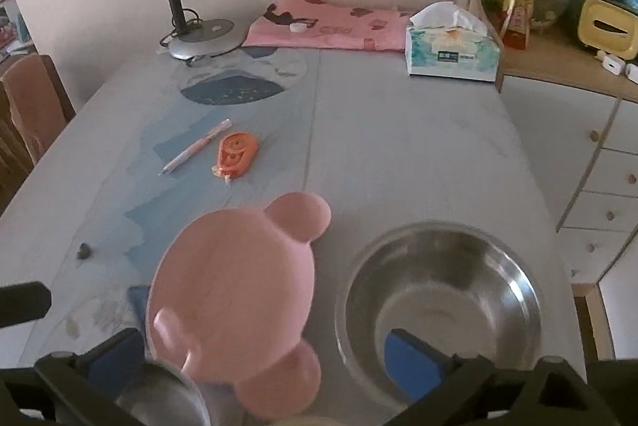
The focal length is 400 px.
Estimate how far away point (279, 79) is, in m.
0.652
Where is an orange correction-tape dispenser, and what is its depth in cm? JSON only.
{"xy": [236, 152], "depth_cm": 51.4}
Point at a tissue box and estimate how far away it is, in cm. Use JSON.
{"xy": [452, 49], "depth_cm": 54.4}
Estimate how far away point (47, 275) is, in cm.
44.7
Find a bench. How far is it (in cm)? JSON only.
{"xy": [407, 155], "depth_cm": 48.9}
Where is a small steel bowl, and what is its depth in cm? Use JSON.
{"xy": [163, 402], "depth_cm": 28.8}
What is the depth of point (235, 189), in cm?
49.2
